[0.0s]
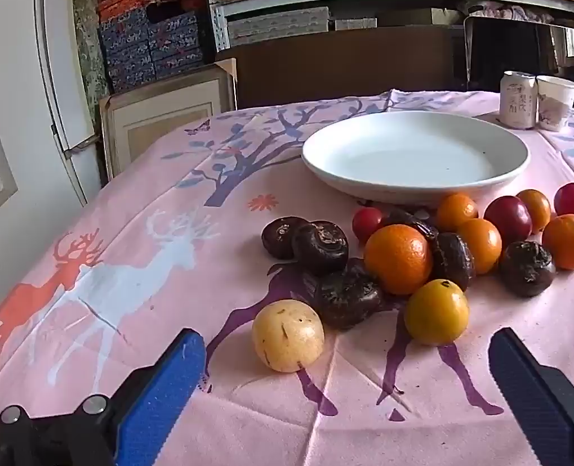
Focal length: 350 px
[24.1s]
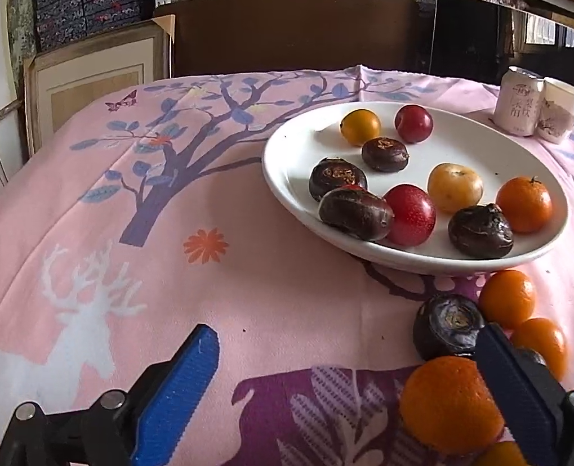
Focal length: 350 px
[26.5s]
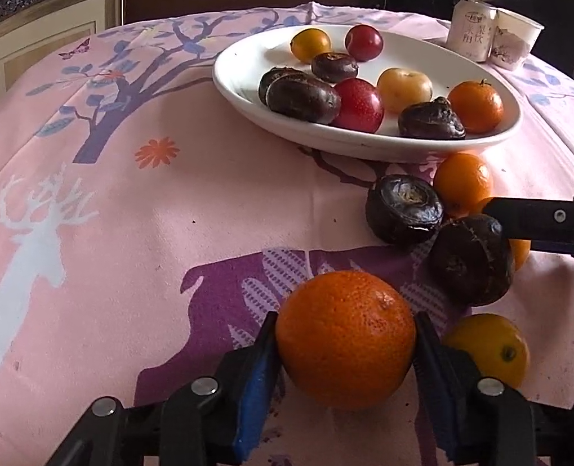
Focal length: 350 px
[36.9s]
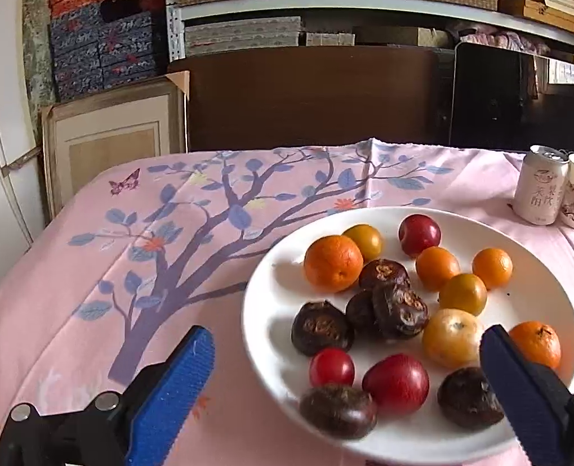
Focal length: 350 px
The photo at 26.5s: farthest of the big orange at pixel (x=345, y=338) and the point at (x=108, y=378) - The point at (x=108, y=378).
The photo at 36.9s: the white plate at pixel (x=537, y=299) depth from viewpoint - 0.23 m.
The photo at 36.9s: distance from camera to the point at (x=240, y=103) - 1.08 m.
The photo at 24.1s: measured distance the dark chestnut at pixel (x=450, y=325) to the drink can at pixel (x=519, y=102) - 0.37 m.
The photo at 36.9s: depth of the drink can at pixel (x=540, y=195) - 0.33 m.
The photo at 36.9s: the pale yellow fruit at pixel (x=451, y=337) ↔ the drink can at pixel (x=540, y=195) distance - 0.26 m.
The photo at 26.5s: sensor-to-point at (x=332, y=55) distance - 0.28 m.
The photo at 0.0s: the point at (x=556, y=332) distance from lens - 0.16 m.
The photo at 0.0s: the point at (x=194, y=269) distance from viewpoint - 0.29 m.
